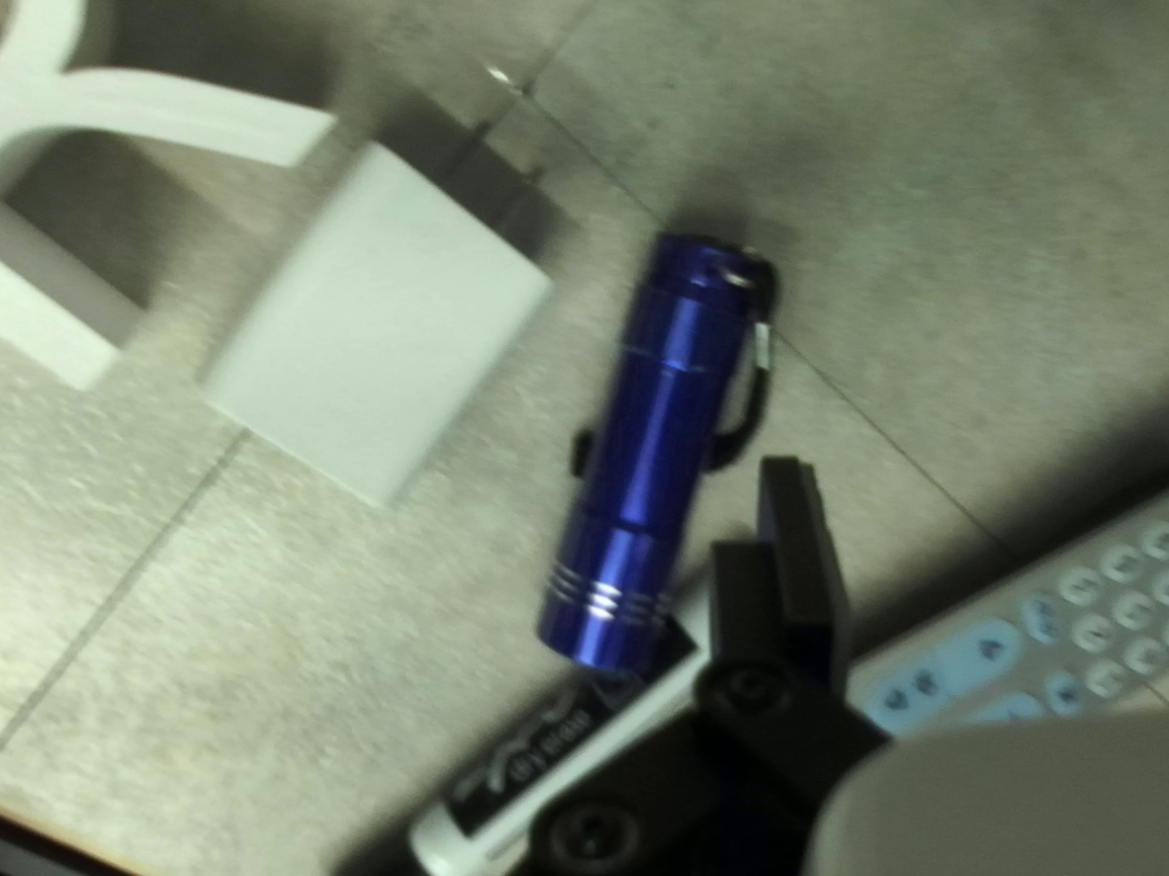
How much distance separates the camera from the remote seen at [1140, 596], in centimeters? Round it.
26 centimeters
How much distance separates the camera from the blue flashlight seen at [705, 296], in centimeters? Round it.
20 centimeters
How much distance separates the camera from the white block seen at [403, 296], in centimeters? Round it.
18 centimeters
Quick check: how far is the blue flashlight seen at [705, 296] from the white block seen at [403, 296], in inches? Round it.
2 inches
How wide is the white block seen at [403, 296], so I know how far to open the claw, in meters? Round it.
0.04 meters
